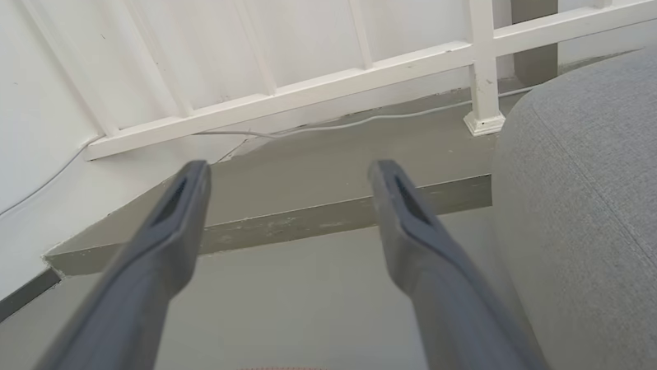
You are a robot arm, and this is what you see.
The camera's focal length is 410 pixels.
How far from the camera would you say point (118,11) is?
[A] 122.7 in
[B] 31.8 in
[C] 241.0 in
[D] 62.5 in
[B]
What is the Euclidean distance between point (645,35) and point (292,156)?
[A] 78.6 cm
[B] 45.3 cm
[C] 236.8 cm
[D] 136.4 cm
[A]
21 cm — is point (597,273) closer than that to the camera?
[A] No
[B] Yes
[A]
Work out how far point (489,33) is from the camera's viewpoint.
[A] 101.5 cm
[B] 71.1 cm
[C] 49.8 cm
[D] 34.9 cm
[B]
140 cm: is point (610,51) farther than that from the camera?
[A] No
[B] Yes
[A]
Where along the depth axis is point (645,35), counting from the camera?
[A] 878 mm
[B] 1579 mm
[A]
